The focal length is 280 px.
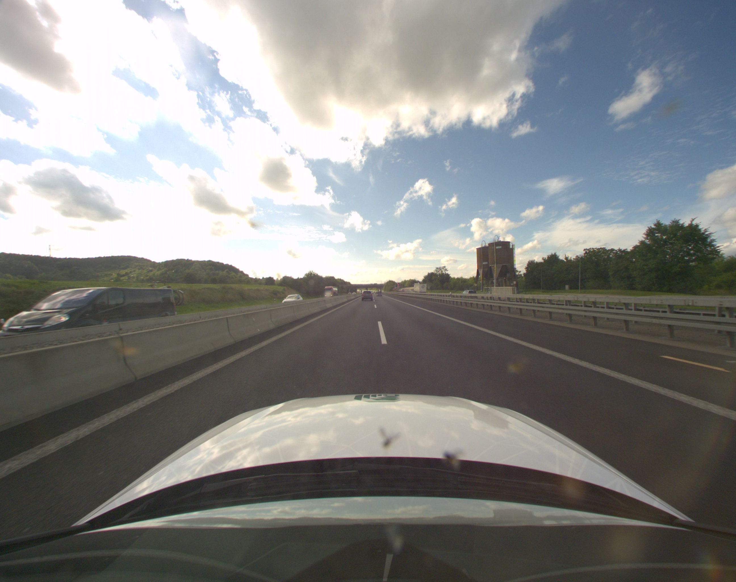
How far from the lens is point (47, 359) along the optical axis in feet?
12.3

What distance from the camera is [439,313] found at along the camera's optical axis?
18065 millimetres

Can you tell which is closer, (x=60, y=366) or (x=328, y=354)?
(x=60, y=366)

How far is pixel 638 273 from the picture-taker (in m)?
48.5

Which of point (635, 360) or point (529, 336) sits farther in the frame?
point (529, 336)

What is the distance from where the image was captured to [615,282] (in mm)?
55703

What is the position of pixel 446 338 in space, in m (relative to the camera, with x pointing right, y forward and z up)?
(2.32, 8.67, -1.53)

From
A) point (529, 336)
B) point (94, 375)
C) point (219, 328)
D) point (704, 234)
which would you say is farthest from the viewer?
point (704, 234)

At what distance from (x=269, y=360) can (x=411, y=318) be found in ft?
33.2

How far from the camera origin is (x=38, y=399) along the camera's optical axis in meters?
3.53

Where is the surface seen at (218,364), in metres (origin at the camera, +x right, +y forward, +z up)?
(-3.30, 5.90, -1.58)

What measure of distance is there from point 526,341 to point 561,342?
864 millimetres

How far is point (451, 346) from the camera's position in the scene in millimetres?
7462

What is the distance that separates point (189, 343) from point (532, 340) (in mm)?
9229

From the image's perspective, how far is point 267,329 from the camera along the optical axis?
434 inches

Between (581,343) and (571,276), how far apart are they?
75.8 meters

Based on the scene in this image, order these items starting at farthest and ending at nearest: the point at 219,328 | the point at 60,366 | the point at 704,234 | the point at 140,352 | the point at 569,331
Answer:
the point at 704,234
the point at 569,331
the point at 219,328
the point at 140,352
the point at 60,366

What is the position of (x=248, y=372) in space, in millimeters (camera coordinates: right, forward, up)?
(-2373, 5226, -1563)

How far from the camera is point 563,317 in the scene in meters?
14.3

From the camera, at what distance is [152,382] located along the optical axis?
15.7ft

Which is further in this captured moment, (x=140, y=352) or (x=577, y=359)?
(x=577, y=359)

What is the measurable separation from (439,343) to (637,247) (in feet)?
209

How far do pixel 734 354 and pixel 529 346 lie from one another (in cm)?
396
